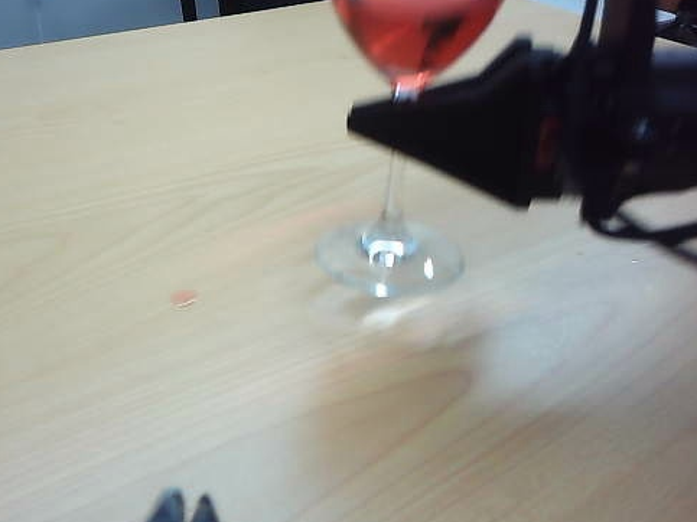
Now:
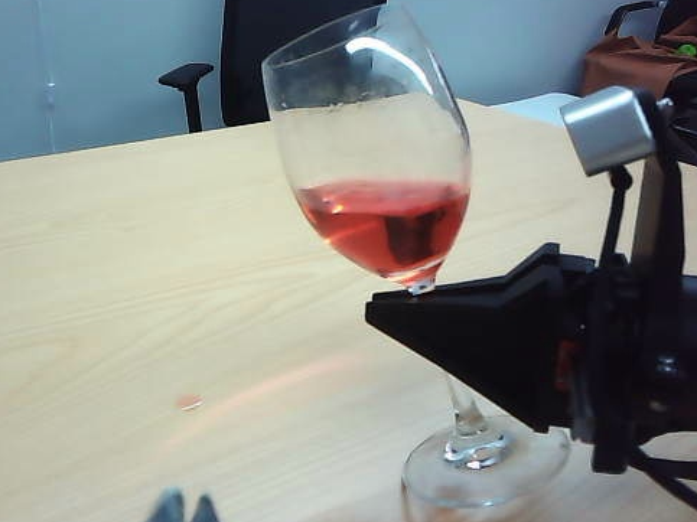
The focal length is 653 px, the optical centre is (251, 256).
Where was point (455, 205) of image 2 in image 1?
moved
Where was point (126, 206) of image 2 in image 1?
[116, 99]
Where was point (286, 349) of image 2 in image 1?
[286, 245]
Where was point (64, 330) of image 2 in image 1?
[51, 226]
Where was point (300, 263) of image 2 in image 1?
[302, 157]
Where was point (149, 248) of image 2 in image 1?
[141, 142]
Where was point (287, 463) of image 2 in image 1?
[287, 359]
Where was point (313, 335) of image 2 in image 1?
[315, 230]
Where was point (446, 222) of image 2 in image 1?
moved
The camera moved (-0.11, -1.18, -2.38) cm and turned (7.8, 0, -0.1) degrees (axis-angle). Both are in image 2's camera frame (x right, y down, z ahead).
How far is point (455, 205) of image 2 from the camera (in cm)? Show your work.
In image 1: it moved, so can't triangulate
Estimated depth ≈ 24.3 cm
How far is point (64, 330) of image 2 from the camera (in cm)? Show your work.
In image 1: (51, 226)
Lens distortion: small
Corrected for the turn = (51, 226) rotated by (-7.8, 0, 0.1) degrees = (50, 315)
Shift in y = 315 - 330 = -15 px
Pixels from centre = 315 - 256 = 59 px
Depth = (focal length × move down - pixels from centre × move ahead) / shift = (653 × (-1.18) - 59 × (-2.38)) / (-15) = (-770.54 - (-140.42)) / (-15) = -630.12 / (-15) = 42.0 cm
